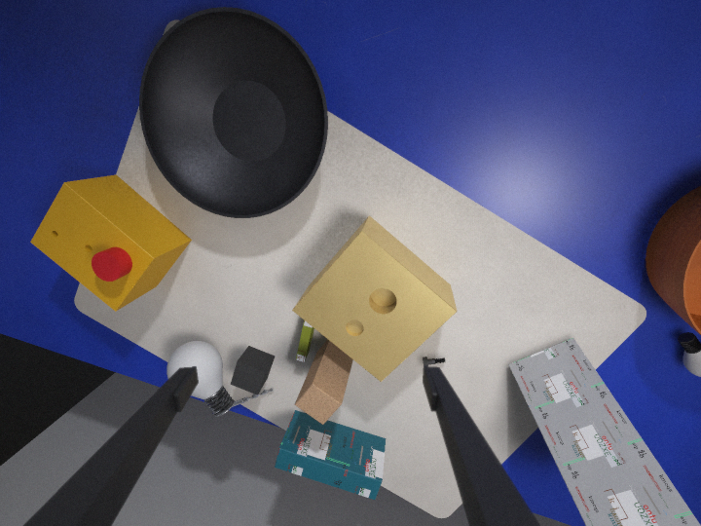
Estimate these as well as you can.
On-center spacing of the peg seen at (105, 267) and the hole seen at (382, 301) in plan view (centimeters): 24.7 cm
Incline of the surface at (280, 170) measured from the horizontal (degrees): 32°
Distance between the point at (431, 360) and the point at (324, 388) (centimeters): 12.7 cm
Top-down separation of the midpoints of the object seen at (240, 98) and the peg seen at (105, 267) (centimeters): 16.6 cm
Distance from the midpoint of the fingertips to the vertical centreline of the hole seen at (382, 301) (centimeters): 6.0 cm
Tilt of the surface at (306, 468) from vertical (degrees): 90°
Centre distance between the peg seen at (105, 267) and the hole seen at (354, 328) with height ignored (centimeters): 22.7 cm
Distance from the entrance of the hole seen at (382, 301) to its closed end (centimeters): 1.6 cm
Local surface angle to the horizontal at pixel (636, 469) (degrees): 65°
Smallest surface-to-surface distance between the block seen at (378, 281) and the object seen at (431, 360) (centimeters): 3.5 cm
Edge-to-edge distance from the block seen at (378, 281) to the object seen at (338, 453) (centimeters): 11.5 cm
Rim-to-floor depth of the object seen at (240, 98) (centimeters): 3.9 cm
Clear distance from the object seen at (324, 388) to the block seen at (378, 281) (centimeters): 2.5 cm
